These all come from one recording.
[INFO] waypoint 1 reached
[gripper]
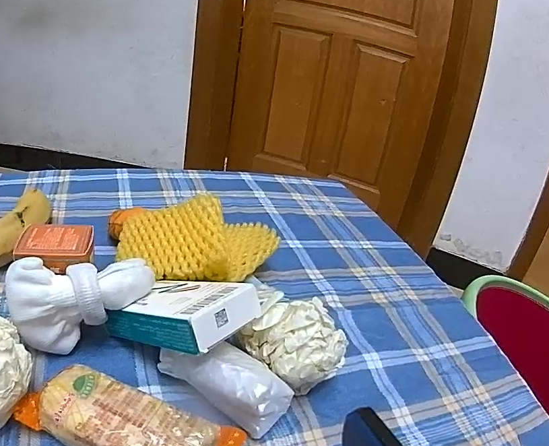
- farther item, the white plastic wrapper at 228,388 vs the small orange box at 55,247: small orange box
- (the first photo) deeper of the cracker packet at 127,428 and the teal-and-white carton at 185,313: teal-and-white carton
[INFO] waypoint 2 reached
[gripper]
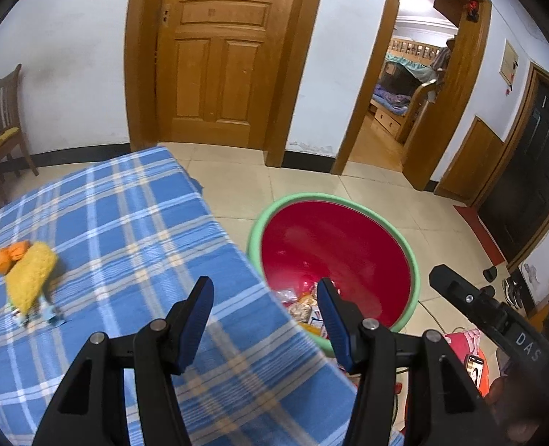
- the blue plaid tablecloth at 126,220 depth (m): 0.22
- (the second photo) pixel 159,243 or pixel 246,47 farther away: pixel 246,47
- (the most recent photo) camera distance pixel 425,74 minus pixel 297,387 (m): 1.95
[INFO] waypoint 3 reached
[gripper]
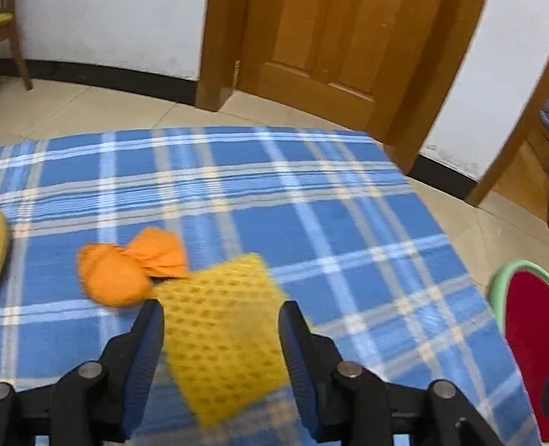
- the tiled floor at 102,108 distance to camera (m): 1.22
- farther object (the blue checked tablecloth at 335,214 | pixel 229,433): blue checked tablecloth at 335,214
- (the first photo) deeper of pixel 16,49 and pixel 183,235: pixel 16,49
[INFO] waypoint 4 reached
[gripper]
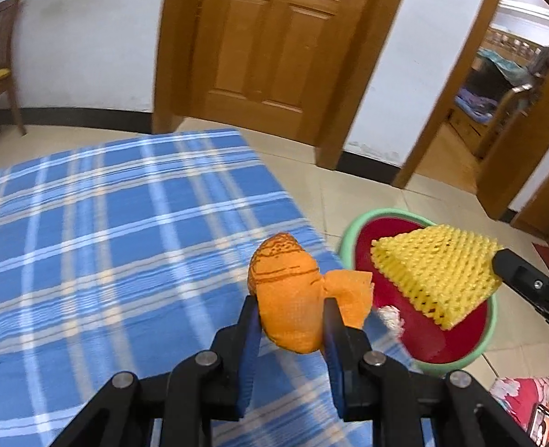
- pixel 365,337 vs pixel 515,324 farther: pixel 515,324
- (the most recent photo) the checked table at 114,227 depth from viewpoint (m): 0.24
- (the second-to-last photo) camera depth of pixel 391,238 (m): 0.26
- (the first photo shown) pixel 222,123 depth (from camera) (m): 1.59
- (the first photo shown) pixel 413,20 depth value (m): 1.37
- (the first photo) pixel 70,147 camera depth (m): 1.60
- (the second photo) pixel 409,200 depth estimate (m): 1.50
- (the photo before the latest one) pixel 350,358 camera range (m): 0.18
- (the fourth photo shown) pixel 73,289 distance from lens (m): 0.19
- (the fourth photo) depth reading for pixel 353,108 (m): 1.20
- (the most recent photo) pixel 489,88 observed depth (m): 2.88
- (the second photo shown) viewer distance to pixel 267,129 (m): 1.38
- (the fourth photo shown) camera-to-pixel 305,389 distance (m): 0.18
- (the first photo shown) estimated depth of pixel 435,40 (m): 1.37
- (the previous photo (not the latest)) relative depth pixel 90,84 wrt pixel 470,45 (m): 0.42
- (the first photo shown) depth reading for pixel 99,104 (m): 1.50
